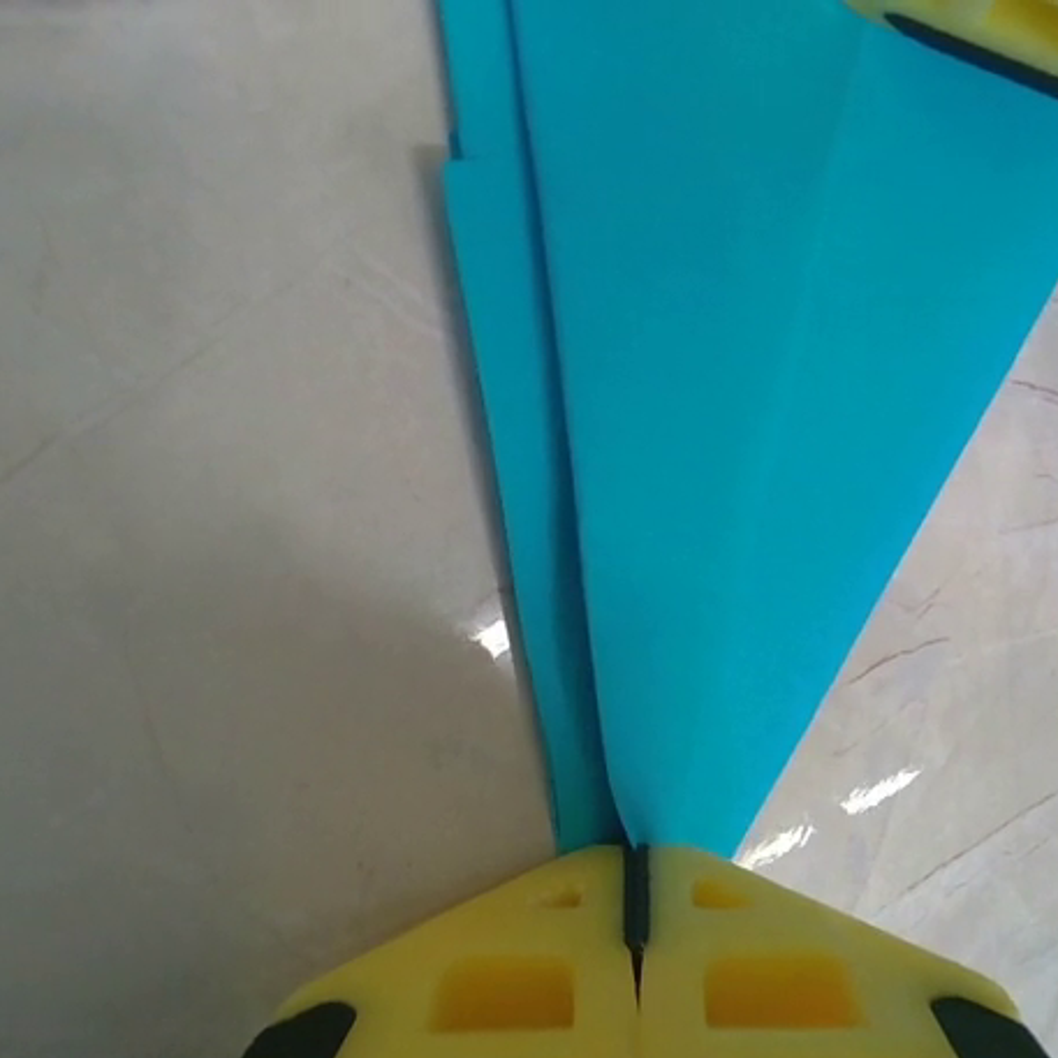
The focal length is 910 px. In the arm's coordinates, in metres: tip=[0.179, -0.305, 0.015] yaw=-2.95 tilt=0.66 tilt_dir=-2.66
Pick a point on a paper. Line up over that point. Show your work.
Paper: at (714, 348)
Going straight down, the gripper lands at: (620, 887)
Offset right in the image ≈ 0.009 m
Offset up in the image ≈ 0.054 m
Image right, in the arm's axes = (cos(yaw), sin(yaw)) = (cos(-2.95), sin(-2.95)) = (-0.982, -0.190)
Image up, in the arm's axes = (-sin(yaw), cos(yaw)) = (0.190, -0.982)
Move = offset right × image right + offset up × image up = 0.009 × (-0.982, -0.190) + 0.054 × (0.190, -0.982) = (0.001, -0.055) m
Target = tip + move = (0.179, -0.305) + (0.001, -0.055) = (0.180, -0.360) m
Length of the move = √(0.001² + (-0.055)²) = 0.055 m
Lined up before moving (within 0.02 m)? 0.055 ≥ 0.02, so no
